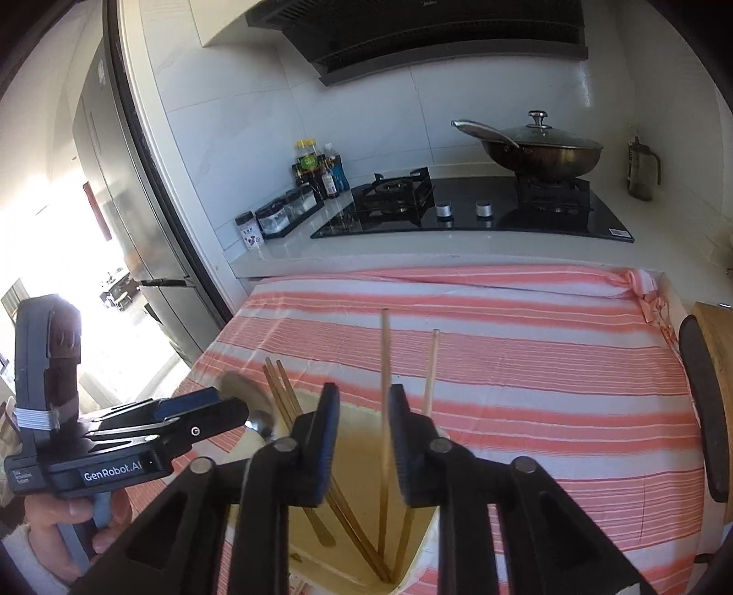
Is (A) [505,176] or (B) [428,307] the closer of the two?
(B) [428,307]

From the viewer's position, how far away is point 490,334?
1.182ft

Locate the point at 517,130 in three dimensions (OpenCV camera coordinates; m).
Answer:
(0.351, -0.418, 0.458)

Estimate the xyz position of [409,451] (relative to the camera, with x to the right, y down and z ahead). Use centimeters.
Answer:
(1.5, 4.2, 8.0)

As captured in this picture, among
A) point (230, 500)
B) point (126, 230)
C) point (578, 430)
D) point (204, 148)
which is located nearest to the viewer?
point (230, 500)

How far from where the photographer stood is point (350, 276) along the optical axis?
53.5 centimetres

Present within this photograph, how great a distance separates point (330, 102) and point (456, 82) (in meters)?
0.461

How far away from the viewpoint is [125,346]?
9.631 feet

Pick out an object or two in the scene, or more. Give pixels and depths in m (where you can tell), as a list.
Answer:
- glass lid (544, 137)
- black hood (439, 32)
- table (526, 347): 0.324 m
- pale counter (293, 247): 0.676 m
- black stove (481, 212): 0.511 m
- tall gray fridge (123, 192)

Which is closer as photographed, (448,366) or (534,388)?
(534,388)

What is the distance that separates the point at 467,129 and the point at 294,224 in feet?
1.967

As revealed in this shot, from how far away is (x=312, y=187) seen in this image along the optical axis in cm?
90.7

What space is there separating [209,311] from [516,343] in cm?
89.4

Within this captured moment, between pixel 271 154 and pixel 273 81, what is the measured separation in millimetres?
325

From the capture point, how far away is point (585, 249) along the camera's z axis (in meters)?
0.360

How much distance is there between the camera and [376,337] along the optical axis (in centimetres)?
42.2

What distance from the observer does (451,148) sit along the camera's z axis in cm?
79.4

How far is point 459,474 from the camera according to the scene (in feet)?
0.211
